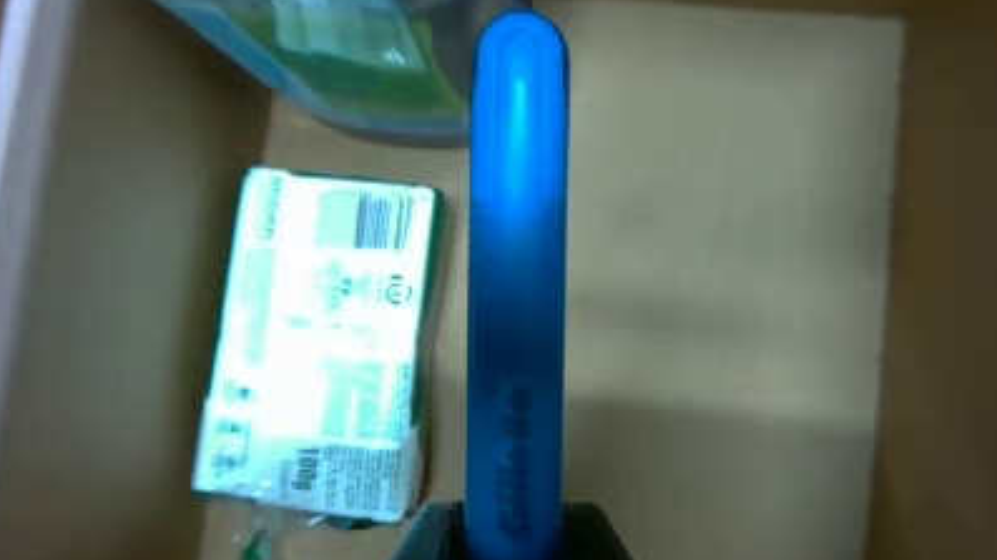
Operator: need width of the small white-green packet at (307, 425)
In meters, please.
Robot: 0.052 meters
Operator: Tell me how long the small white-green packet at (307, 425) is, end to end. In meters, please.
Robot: 0.084 meters
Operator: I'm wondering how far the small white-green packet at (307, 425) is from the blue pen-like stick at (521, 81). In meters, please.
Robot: 0.145 meters
